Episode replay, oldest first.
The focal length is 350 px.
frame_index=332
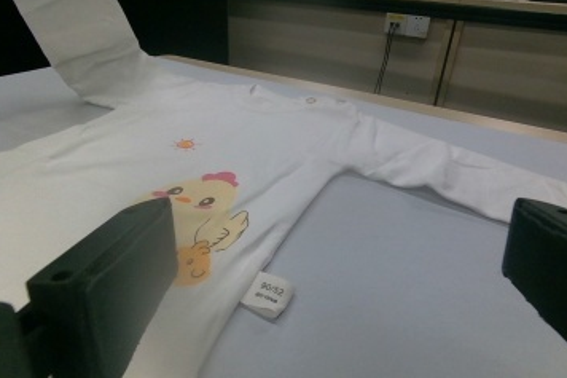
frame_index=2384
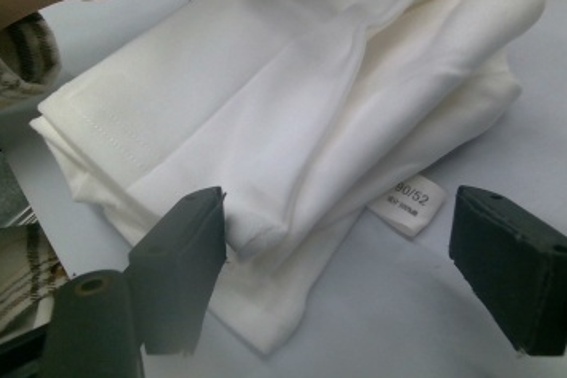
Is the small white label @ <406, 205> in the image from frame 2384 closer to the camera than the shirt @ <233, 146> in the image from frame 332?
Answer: Yes
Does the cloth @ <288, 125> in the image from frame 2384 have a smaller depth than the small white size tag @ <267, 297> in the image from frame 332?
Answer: Yes
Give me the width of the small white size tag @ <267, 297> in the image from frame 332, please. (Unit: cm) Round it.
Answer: 2 centimeters
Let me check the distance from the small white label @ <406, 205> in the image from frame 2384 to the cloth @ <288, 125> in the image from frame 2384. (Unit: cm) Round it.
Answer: 5 centimeters
